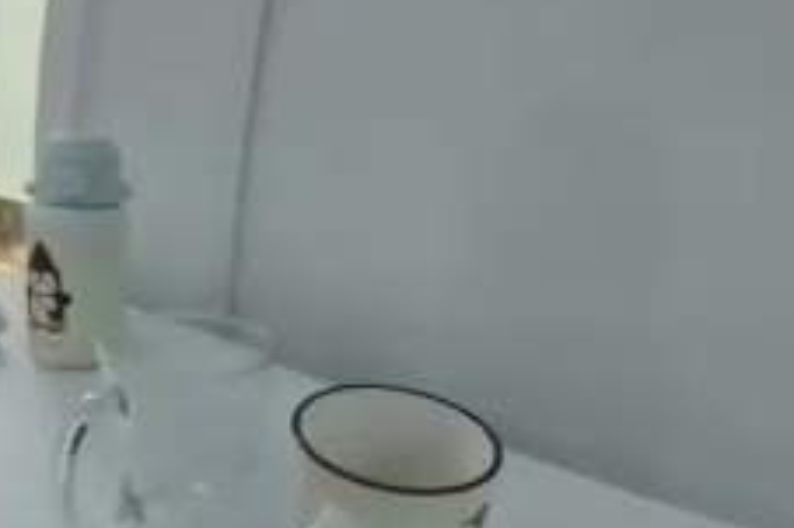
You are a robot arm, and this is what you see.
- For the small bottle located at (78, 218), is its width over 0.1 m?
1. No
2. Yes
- 1
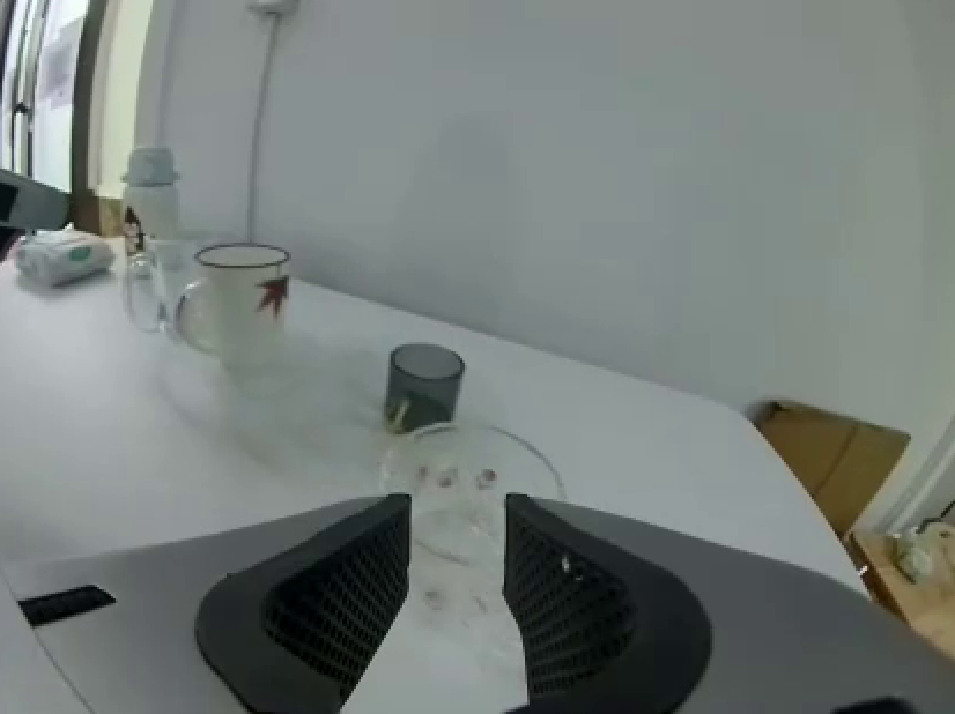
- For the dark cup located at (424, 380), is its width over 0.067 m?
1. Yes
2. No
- 2
